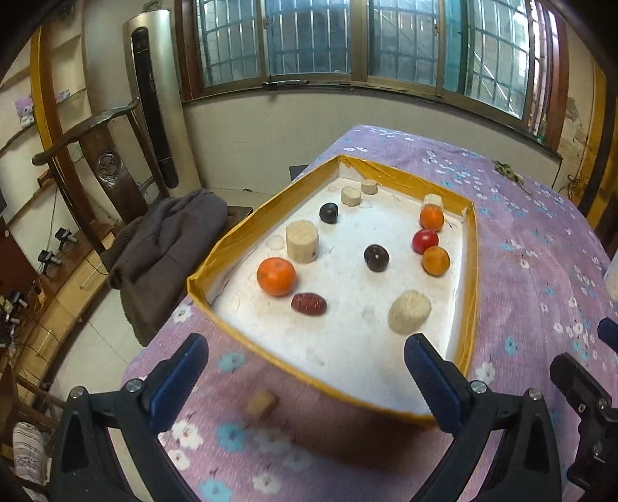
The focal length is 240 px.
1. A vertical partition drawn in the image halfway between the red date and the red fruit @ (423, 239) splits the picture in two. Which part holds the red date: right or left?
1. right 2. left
2
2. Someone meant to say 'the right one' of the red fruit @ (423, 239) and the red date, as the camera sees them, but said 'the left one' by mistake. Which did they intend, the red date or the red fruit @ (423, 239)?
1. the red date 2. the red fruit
2
